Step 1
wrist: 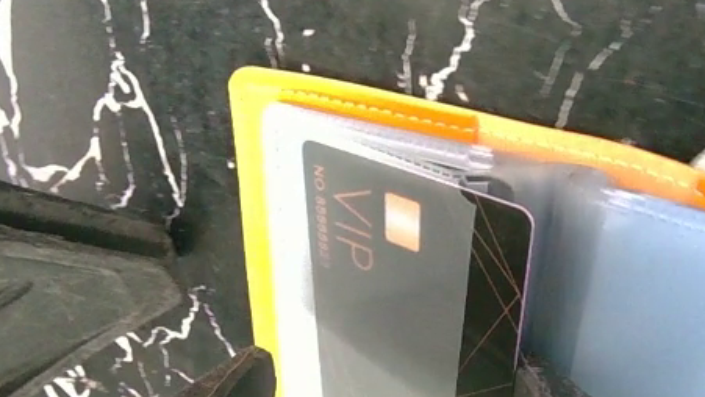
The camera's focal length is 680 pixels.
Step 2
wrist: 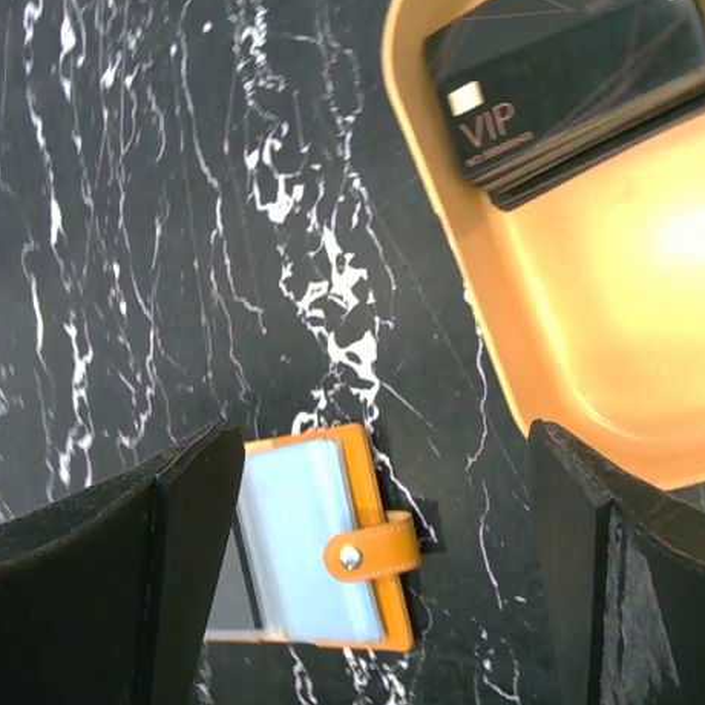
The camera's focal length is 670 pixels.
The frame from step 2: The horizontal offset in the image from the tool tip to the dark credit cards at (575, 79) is 60 mm right.
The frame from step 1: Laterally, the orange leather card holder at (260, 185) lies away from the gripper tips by 29 mm left.
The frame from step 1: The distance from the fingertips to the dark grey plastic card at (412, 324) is 11 mm.
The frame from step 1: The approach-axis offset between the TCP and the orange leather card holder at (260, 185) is 39 mm.
